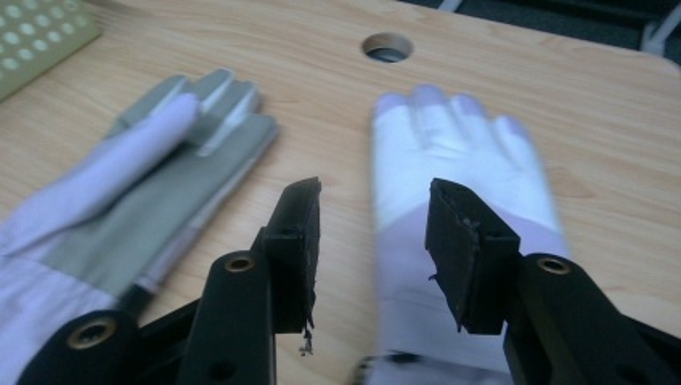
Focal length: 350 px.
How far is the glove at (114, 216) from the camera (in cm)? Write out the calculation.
Actual size ≈ 8.4 cm
Edge pixels: (72, 169), (166, 275)
Size in pixels = sqrt((166 - 72)^2 + (275 - 169)^2) = 142 px
Distance = focal length * actual size / size in pixels = 350 * 8.4 / 142 = 20.7 cm
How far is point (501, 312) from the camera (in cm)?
7.5
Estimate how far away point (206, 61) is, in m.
0.33
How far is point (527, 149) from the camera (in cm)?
21.9
